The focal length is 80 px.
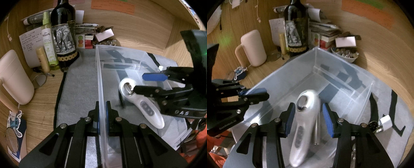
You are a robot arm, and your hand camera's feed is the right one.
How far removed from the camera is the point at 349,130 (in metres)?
0.060

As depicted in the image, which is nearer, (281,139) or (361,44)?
(281,139)

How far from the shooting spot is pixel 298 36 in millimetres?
203

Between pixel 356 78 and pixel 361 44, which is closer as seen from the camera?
pixel 356 78

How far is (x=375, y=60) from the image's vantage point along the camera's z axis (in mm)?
229

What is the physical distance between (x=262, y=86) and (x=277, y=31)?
0.960 feet

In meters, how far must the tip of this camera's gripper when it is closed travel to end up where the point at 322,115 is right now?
0.053

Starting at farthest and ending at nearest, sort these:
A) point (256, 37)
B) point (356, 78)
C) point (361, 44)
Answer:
point (361, 44) → point (256, 37) → point (356, 78)

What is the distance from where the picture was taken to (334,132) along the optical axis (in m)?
0.064

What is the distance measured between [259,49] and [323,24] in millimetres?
254

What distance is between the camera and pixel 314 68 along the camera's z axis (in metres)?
0.230

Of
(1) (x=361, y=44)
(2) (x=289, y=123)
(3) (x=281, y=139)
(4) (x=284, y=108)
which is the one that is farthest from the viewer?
(1) (x=361, y=44)

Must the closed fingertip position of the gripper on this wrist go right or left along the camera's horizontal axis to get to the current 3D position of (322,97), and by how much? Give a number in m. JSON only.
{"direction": "right", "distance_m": 0.033}

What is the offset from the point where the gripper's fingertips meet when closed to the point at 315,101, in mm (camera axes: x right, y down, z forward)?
(12, -8, 17)

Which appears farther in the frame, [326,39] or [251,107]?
[326,39]

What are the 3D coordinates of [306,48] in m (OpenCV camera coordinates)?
(-0.008, -0.127, 0.250)

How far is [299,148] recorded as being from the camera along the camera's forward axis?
0.336 ft

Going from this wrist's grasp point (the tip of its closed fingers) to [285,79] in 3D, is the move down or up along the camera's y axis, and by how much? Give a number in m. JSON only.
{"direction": "up", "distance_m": 0.050}

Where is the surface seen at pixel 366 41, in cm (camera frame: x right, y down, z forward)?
(22.4, -17.0, 21.1)

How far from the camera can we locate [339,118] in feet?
0.264

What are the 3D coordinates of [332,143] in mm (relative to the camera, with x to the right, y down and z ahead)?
(48, 115, 123)

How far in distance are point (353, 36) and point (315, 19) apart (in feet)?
0.456

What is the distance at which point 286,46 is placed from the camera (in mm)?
297

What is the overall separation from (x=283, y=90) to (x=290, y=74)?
1.65 inches

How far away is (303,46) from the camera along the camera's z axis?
0.236 meters

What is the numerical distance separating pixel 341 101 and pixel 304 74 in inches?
4.68

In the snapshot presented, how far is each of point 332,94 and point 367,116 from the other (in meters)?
0.110
